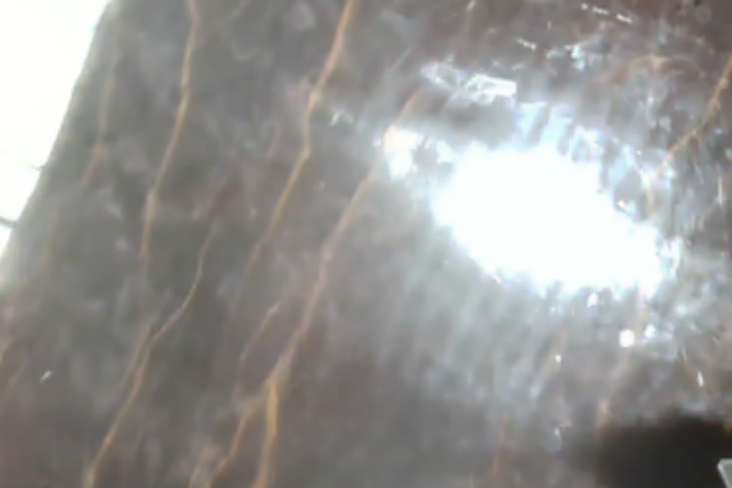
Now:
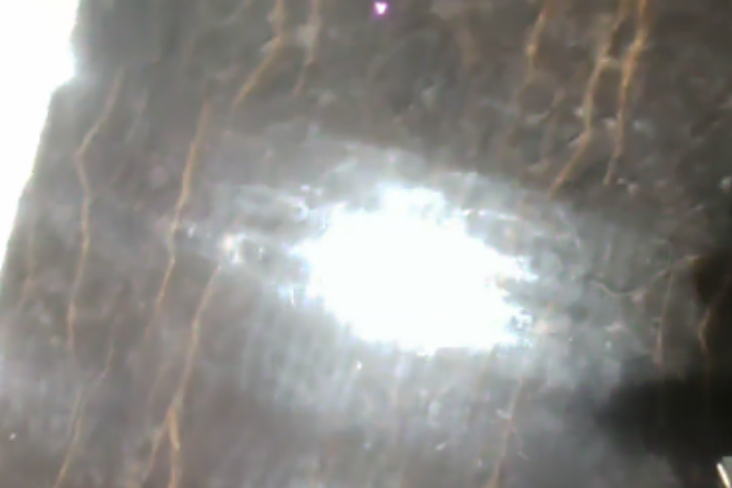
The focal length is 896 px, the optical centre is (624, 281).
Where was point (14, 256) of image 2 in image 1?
[81, 110]
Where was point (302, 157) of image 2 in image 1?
[519, 19]
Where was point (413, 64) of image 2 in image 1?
out of view
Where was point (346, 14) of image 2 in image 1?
out of view
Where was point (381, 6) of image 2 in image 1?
out of view
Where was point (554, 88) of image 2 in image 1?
out of view
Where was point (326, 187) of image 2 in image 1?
[548, 72]
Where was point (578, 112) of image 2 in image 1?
out of view
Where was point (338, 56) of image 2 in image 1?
out of view
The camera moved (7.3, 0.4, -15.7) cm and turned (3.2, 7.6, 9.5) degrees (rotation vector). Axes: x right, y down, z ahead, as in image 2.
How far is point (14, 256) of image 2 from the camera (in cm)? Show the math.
In image 1: (81, 110)
Lens distortion: small
With the camera's turn undone = (81, 110) rotated by (-3.2, -7.6, -9.5) degrees = (-111, 257)
Parallax in x = -111 - 14 = -125 px
Pixels from centre = -111 - 624 = -735 px
Depth = (focal length × move right - pixels from centre × move ahead) / parallax = (896 × 7.3 - (-735) × (-15.7)) / (-125) = (6540.8 - 11539.5) / (-125) = -4998.7 / (-125) = 40.0 cm
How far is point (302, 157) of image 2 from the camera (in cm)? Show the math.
In image 1: (519, 19)
Lens distortion: small
With the camera's turn undone = (519, 19) rotated by (-3.2, -7.6, -9.5) degrees = (360, 97)
Parallax in y = 97 - 157 = -60 px
Pixels from centre = 97 - 281 = -184 px
Depth = (focal length × move down - pixels from centre × move ahead) / parallax = (896 × 0.4 - (-184) × (-15.7)) / (-60) = (358.4 - 2888.8) / (-60) = -2530.4 / (-60) = 42.2 cm
